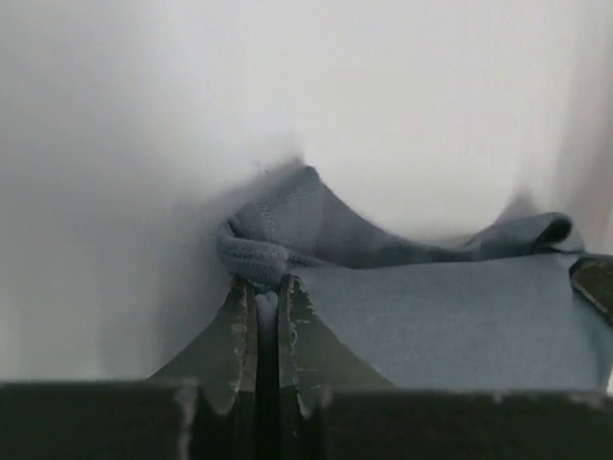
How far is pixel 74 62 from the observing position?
11.7cm

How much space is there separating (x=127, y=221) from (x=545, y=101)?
21.1cm

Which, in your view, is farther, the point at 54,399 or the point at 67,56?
the point at 67,56

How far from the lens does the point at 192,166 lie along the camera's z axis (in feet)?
0.47

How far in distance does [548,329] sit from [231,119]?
0.17 metres

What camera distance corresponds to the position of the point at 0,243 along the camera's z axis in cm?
11.4

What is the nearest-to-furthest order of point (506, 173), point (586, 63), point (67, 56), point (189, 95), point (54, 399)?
point (54, 399)
point (67, 56)
point (189, 95)
point (506, 173)
point (586, 63)

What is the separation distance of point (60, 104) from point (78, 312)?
0.05 m

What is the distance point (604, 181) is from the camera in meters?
0.32

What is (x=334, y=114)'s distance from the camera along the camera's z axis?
17.2 cm

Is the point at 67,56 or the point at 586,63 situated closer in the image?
the point at 67,56

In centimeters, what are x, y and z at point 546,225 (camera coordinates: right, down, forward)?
(11.4, -0.3, 26.0)

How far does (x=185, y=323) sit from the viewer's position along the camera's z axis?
0.15 meters

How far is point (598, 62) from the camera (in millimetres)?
290

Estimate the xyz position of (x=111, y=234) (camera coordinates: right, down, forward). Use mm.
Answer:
(-49, 1, 131)

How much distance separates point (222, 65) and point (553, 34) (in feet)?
0.60

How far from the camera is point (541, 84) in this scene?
254mm

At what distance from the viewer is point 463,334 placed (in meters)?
0.20

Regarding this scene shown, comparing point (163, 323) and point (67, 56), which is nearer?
point (67, 56)

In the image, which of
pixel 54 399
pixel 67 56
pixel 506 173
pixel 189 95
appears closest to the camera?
pixel 54 399

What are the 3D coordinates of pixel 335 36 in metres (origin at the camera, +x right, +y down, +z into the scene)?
(0.009, -0.060, 0.166)

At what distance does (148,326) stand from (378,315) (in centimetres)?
7.4

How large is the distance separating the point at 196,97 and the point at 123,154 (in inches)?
0.97
